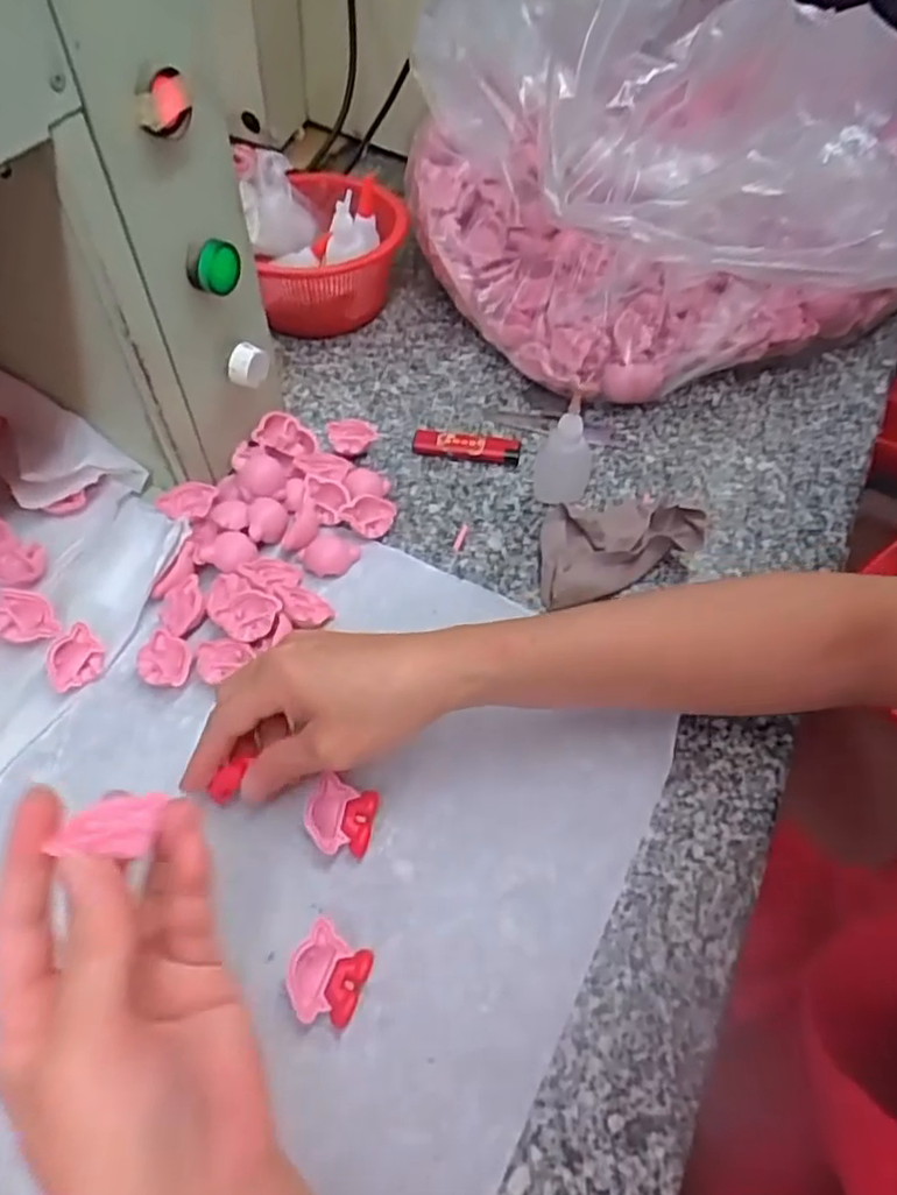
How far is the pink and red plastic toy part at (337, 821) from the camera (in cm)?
36.2
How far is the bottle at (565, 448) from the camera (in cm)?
47.5
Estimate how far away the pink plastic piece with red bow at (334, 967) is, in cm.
32.2
